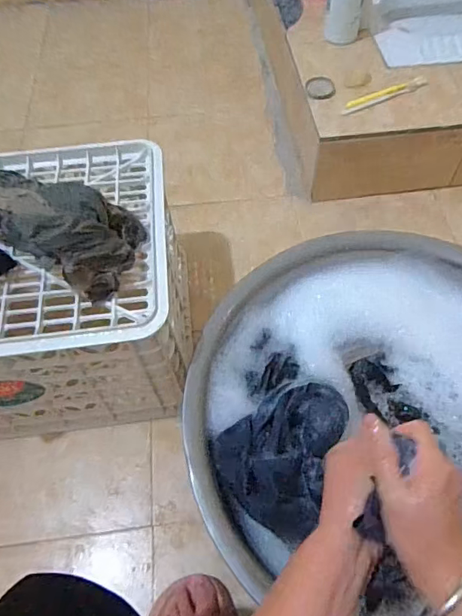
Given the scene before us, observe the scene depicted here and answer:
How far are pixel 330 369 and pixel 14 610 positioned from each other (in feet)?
1.399

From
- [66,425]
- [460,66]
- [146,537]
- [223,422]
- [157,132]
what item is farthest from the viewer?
[157,132]

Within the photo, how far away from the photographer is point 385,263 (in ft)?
2.287

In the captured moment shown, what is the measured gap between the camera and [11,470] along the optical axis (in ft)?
2.412

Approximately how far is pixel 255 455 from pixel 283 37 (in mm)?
936

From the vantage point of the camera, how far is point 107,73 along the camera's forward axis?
4.082 feet

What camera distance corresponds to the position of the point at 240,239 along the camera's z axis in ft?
3.076

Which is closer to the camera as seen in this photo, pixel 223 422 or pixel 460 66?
pixel 223 422

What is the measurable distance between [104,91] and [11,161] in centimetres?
61.6

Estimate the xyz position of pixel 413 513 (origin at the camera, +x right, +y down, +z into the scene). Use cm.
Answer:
(12.4, 13.9, 31.8)

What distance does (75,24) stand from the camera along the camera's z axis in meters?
1.371

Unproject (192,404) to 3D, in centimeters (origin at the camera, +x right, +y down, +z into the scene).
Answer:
(-4.7, 12.0, 58.8)

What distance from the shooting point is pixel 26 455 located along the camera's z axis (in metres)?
0.740

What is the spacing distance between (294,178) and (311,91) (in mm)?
178

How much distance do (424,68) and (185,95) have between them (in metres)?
0.583

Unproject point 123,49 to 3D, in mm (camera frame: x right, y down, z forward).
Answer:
(-304, -732, 1318)

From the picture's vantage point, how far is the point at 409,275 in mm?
693

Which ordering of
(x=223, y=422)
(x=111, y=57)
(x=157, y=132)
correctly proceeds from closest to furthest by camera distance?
1. (x=223, y=422)
2. (x=157, y=132)
3. (x=111, y=57)

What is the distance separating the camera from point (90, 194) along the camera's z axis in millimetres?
527

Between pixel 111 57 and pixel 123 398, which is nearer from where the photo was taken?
pixel 123 398

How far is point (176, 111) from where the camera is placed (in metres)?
1.163

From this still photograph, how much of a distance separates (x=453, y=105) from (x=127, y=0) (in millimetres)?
1100

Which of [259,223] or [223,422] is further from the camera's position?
[259,223]
